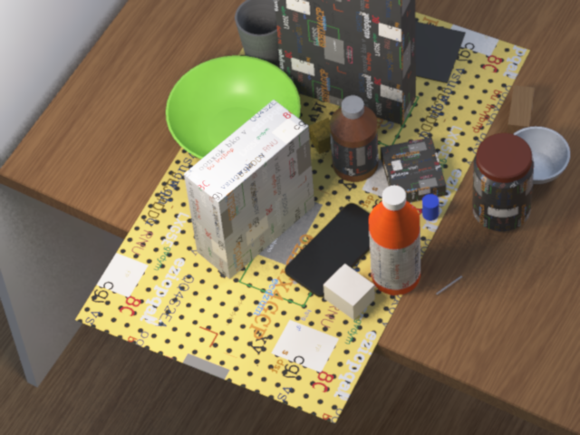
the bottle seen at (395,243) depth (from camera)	8.9 ft
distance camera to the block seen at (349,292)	9.1 ft
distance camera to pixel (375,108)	9.7 ft
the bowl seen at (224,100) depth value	9.9 ft
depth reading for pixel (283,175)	9.1 ft
